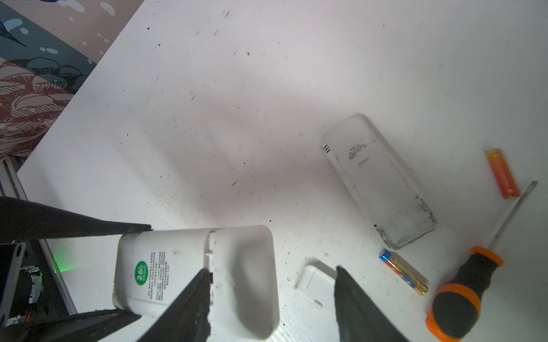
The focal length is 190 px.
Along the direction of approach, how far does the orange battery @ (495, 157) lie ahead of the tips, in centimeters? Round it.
10 centimeters.

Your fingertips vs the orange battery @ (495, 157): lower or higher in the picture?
Lower.

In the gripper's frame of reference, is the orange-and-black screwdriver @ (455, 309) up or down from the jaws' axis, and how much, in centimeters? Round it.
8 centimeters down.

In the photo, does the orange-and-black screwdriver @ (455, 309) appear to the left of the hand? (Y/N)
N.

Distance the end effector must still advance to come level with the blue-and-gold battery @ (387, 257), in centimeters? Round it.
7 centimeters.

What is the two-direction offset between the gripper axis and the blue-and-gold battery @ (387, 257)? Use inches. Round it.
4 inches right, 3 inches down.

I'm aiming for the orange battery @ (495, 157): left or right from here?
Right.

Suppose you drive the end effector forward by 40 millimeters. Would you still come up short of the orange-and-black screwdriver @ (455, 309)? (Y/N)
N.

